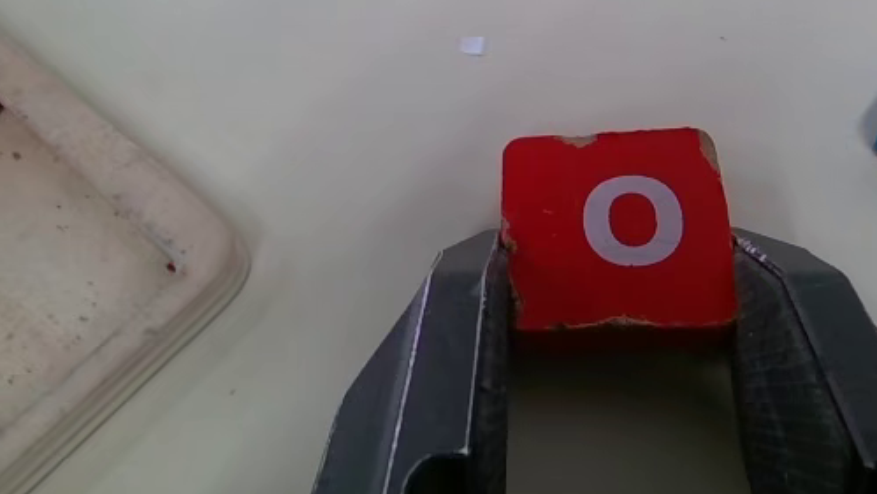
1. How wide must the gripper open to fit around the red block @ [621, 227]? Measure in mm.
Roughly 30mm
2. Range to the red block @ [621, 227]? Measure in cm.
Roughly 9.4cm
